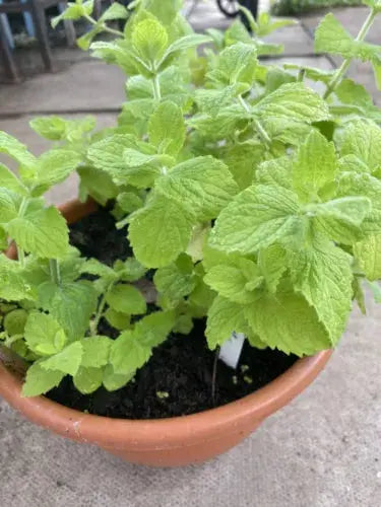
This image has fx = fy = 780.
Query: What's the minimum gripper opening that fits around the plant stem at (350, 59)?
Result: ~3 millimetres
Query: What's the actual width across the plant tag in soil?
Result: ~15 millimetres
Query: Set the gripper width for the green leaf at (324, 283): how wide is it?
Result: ~34 millimetres
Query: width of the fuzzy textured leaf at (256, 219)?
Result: ~35 millimetres
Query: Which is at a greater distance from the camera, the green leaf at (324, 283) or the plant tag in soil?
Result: the plant tag in soil
